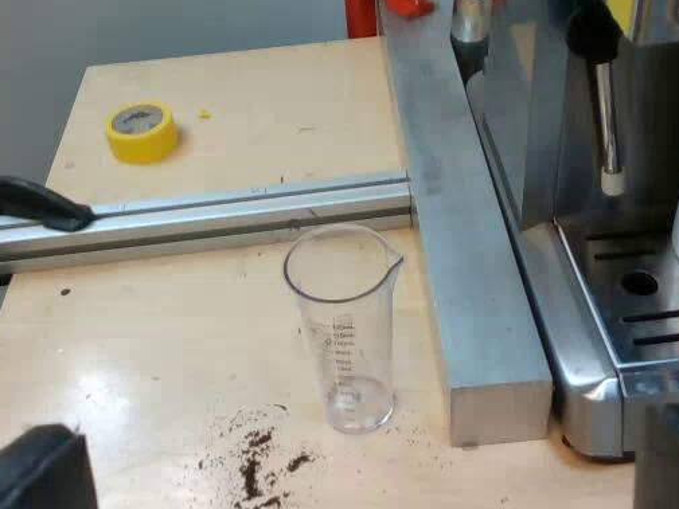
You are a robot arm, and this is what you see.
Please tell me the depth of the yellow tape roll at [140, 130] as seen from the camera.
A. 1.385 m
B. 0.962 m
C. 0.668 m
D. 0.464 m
C
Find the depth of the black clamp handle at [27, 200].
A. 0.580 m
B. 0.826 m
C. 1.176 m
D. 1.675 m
A
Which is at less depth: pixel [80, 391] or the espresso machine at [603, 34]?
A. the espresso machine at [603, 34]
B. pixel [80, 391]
A
